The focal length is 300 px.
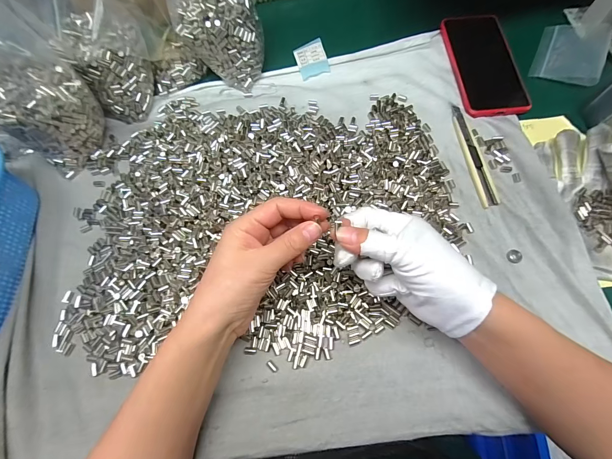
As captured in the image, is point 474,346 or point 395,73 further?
point 395,73

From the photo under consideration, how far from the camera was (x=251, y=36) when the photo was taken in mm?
363

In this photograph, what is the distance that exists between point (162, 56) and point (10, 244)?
0.897 feet

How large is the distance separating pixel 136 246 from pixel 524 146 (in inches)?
17.21

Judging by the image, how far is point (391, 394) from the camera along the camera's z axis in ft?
0.881

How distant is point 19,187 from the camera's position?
1.028 feet

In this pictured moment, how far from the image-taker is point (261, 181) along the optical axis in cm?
33.5

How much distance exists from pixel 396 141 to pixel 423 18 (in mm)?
298

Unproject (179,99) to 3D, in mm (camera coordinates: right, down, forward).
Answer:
(-163, -168, 390)

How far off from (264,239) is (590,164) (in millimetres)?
362

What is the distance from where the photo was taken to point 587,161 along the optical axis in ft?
1.090

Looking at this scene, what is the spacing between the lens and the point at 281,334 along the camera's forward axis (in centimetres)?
28.7

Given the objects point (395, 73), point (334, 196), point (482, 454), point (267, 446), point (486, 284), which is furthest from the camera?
point (482, 454)

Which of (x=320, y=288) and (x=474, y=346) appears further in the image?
(x=320, y=288)

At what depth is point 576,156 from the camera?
33.3 centimetres

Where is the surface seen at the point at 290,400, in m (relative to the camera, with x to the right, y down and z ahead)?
(-0.014, 0.153, 0.271)

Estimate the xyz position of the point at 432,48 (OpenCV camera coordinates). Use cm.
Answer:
(16.8, -24.1, 40.3)

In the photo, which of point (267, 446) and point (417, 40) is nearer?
point (267, 446)

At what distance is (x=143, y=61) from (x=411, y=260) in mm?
373

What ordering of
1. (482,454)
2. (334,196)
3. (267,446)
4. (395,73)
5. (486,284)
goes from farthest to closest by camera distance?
(482,454) → (395,73) → (334,196) → (267,446) → (486,284)

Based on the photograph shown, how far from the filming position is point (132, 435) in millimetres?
211

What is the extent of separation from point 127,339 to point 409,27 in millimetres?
593

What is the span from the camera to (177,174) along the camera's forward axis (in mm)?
337
